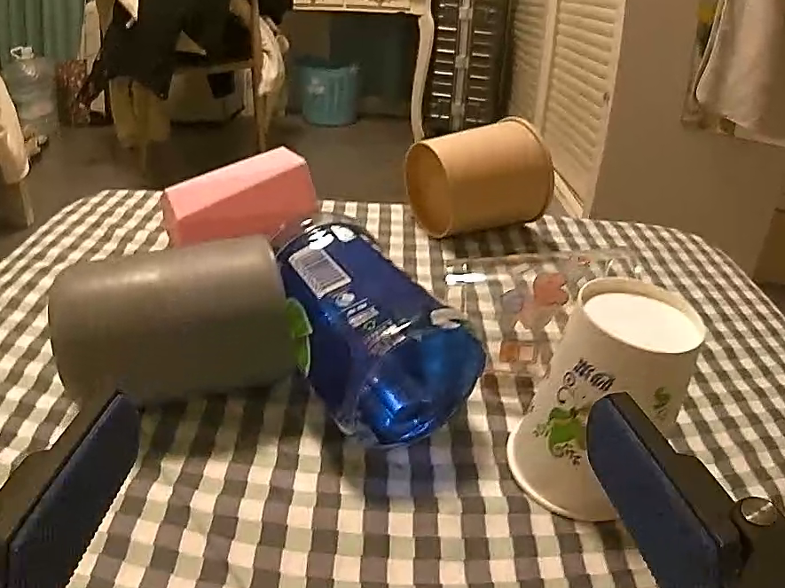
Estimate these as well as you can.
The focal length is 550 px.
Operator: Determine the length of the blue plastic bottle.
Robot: I make the blue plastic bottle about 11 centimeters.
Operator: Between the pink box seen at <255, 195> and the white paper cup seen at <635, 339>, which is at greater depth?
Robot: The pink box is further away.
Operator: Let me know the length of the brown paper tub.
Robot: It comes to about 12 centimeters.
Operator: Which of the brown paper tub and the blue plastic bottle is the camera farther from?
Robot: It would be the brown paper tub.
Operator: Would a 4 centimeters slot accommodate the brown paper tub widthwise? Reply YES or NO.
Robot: NO
